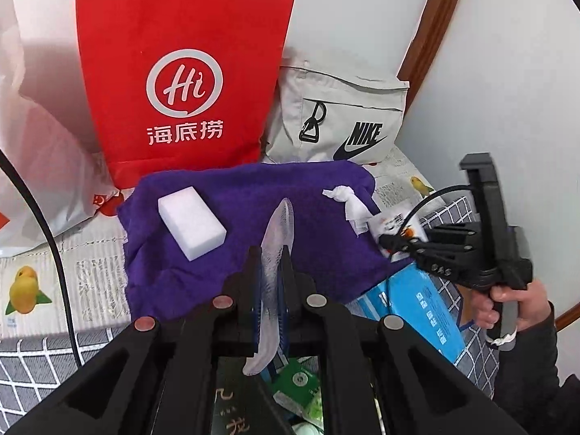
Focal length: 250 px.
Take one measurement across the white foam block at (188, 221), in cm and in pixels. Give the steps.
Real size: about 5.5 cm
Edges: (170, 234), (209, 209)
Size in the image = sqrt((209 - 170)^2 + (234 - 209)^2) = 46 px
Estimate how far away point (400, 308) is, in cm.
23.1
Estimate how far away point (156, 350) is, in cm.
5.3
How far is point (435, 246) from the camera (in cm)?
19.5
